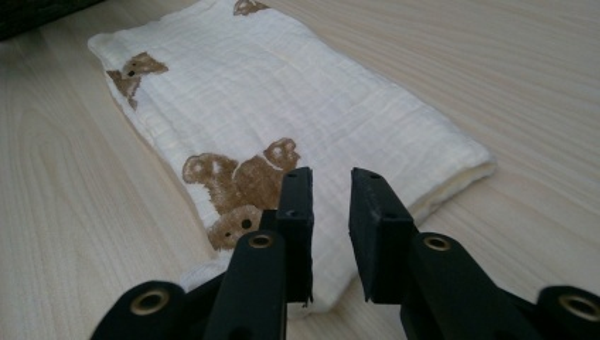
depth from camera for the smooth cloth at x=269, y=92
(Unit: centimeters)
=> 22.0 cm
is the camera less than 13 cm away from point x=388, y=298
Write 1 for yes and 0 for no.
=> 1
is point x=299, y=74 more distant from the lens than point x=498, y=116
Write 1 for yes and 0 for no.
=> 1
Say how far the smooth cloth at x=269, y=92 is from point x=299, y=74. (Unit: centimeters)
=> 2.8 cm
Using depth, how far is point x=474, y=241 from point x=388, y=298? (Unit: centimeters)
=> 9.0 cm
